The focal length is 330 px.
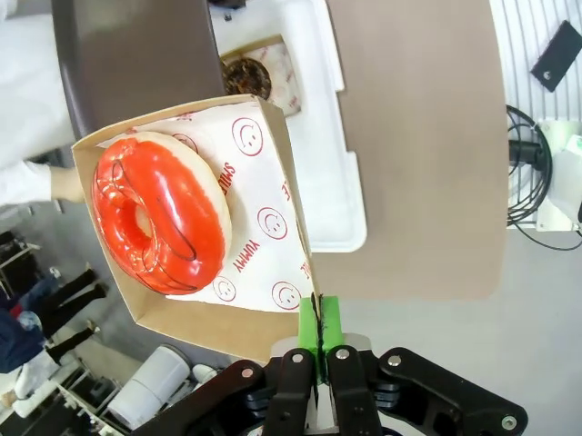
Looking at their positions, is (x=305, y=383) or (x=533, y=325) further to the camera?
(x=533, y=325)

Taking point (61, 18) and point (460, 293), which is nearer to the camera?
point (61, 18)

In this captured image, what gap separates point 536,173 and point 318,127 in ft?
1.46

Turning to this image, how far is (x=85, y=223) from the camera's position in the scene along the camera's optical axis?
2.60 meters

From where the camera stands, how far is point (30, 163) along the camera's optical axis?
548 mm

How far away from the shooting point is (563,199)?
1.508 ft

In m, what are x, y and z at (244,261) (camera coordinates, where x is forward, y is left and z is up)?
(0.185, 0.026, -0.022)

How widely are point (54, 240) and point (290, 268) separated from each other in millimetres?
3941

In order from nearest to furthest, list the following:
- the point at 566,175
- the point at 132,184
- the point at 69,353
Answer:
the point at 132,184 < the point at 566,175 < the point at 69,353

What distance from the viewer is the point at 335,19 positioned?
444 mm

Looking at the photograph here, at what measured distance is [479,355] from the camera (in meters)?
1.35

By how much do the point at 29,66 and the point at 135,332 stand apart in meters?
3.24

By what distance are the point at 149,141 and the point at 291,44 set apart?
0.42 meters

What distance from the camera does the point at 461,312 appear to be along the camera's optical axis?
4.276 ft

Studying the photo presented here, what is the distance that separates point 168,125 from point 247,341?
0.13 m

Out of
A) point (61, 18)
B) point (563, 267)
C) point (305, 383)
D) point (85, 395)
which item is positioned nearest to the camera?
point (305, 383)

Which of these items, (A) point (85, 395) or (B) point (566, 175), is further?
(A) point (85, 395)

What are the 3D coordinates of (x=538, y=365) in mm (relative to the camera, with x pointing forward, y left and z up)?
(1316, -1367, -788)

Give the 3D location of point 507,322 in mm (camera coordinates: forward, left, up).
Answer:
(1218, -986, -452)

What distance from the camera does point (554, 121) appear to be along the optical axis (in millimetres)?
476

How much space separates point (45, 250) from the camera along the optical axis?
3.31 metres

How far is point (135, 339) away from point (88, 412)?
2.02m

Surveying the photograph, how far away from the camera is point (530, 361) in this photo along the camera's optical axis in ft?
4.25
